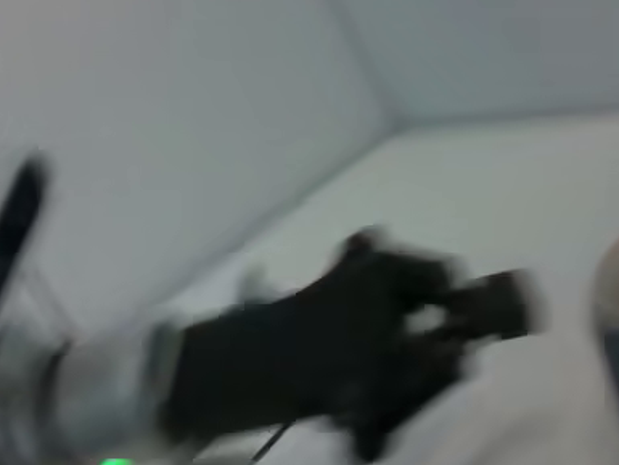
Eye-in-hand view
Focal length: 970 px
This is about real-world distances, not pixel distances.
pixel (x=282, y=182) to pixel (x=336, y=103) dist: 10.1 cm.
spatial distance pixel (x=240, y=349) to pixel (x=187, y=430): 4.0 cm.
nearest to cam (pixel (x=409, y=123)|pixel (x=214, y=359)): Pixel (x=214, y=359).
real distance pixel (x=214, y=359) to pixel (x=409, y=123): 62.4 cm.
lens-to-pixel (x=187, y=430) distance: 39.8 cm.
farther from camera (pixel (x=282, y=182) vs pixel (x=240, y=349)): Pixel (x=282, y=182).
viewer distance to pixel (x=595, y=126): 75.5 cm.
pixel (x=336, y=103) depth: 99.8 cm.
